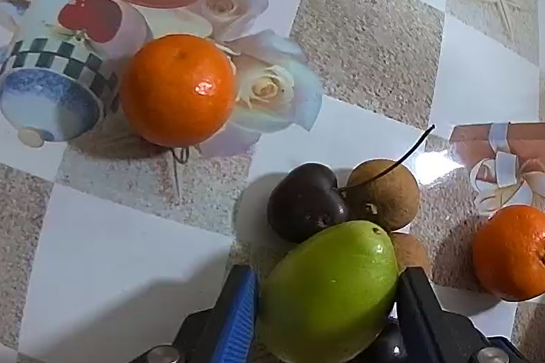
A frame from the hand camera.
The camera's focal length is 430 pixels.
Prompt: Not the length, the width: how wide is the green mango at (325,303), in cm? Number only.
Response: 3.4

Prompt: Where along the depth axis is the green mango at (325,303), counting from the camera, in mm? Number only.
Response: 108

